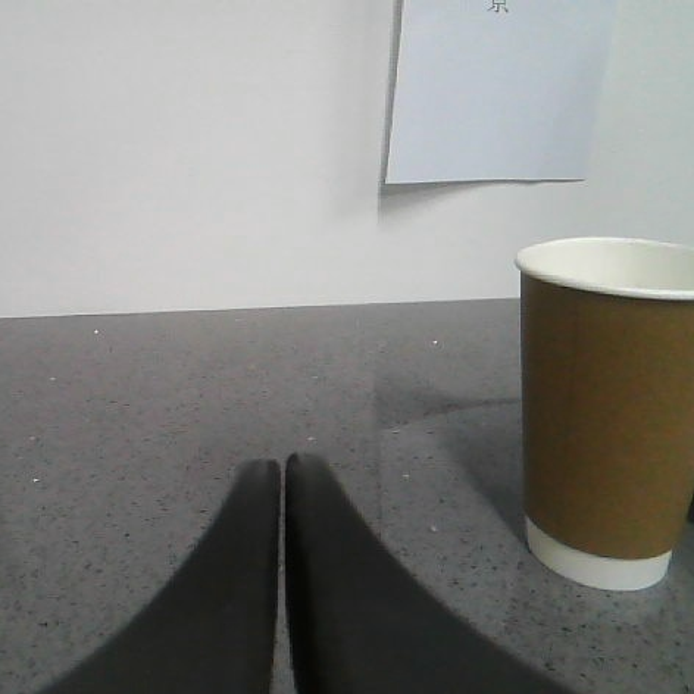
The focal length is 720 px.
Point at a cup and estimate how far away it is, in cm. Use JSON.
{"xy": [632, 327], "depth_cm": 25.6}
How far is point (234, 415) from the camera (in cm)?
46.0
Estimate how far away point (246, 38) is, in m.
0.615
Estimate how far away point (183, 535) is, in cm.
33.2
